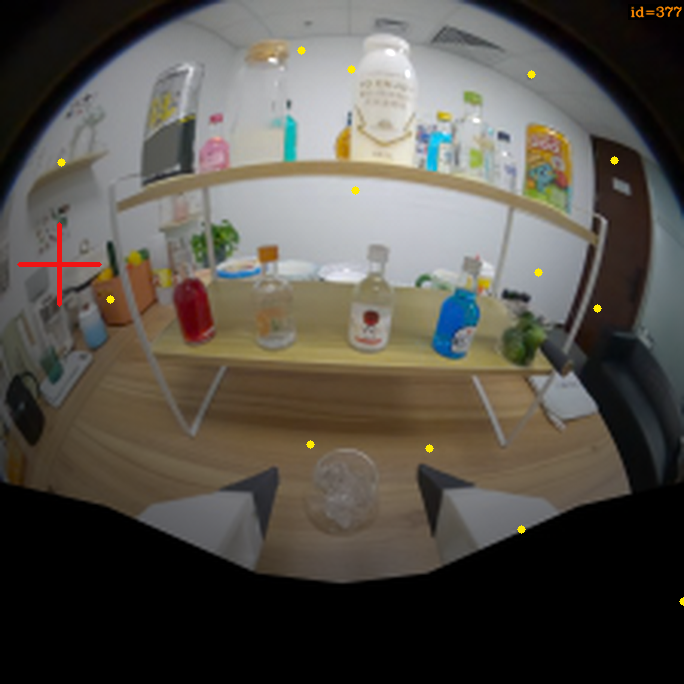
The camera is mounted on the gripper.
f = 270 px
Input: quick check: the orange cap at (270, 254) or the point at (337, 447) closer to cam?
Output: The orange cap at (270, 254).
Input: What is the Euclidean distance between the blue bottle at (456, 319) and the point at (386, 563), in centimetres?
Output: 26.8 cm.
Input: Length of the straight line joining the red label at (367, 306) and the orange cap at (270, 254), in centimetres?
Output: 9.5 cm.
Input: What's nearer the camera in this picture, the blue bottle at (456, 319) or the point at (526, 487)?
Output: The blue bottle at (456, 319).
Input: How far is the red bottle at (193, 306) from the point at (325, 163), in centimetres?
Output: 18.1 cm.
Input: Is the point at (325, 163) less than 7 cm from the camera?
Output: No.
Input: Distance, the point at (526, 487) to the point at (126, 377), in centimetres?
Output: 74.3 cm.
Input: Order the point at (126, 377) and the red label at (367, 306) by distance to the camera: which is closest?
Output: The red label at (367, 306).
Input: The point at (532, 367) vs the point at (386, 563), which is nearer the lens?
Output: The point at (386, 563).
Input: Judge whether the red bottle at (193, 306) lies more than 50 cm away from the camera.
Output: No.
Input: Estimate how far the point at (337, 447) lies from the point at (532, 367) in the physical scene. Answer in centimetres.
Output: 26.9 cm.
